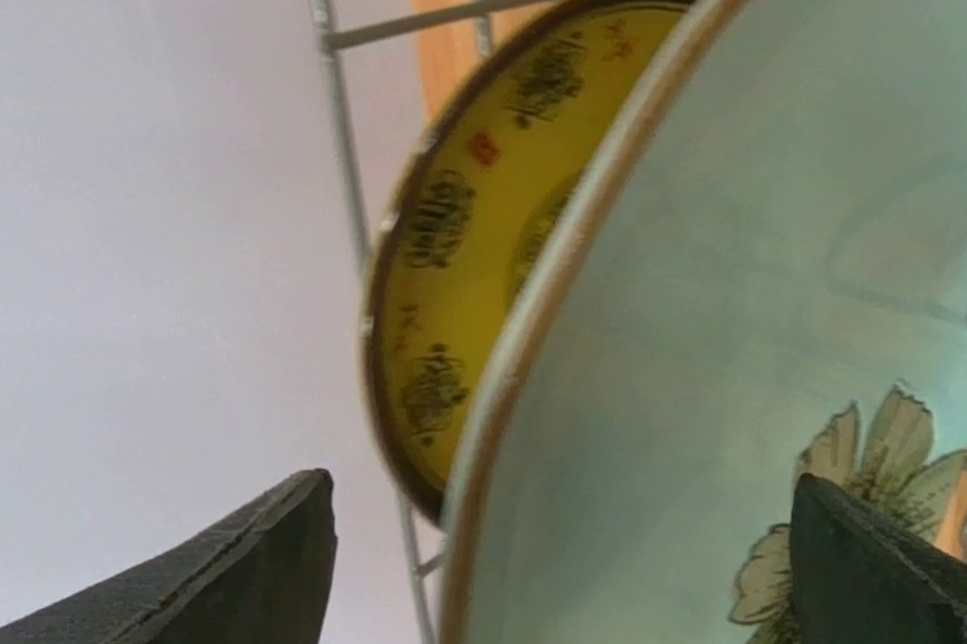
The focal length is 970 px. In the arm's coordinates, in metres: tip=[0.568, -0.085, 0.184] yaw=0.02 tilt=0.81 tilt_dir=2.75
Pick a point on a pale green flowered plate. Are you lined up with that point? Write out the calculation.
Pale green flowered plate: pixel (743, 397)
Where the gripper would land if it went straight down: (654, 445)
Offset right in the picture ≈ -0.002 m
Offset up in the picture ≈ -0.006 m, after correcting for the viewing angle (in raw pixels, the point is above the landing spot)
Picture right, in the arm's axes = (cos(yaw), sin(yaw)) = (cos(0.02), sin(0.02)) = (1.000, 0.020)
Picture up, in the arm's axes = (-sin(yaw), cos(yaw)) = (-0.020, 1.000)
Move = offset right × picture right + offset up × picture up = -0.002 × (1.000, 0.020) + (-0.006) × (-0.020, 1.000) = (-0.002, -0.006) m
Target = tip + move = (0.568, -0.085) + (-0.002, -0.006) = (0.566, -0.091) m
Distance to move = √((-0.002)² + (-0.006)²) = 0.006 m
Lined up (within 0.02 m)? 0.006 < 0.02, so yes
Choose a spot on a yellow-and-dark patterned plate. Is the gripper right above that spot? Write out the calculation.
Yellow-and-dark patterned plate: pixel (487, 208)
Where the gripper would land if it went straight down: (654, 445)
Offset right in the picture ≈ -0.079 m
Offset up in the picture ≈ 0.008 m
Picture right, in the arm's axes = (cos(yaw), sin(yaw)) = (cos(0.02), sin(0.02)) = (1.000, 0.020)
Picture up, in the arm's axes = (-sin(yaw), cos(yaw)) = (-0.020, 1.000)
Move = offset right × picture right + offset up × picture up = -0.079 × (1.000, 0.020) + 0.008 × (-0.020, 1.000) = (-0.079, 0.006) m
Target = tip + move = (0.568, -0.085) + (-0.079, 0.006) = (0.489, -0.079) m
Distance to move = √((-0.079)² + 0.006²) = 0.079 m
Lined up (within 0.02 m)? 0.079 ≥ 0.02, so no
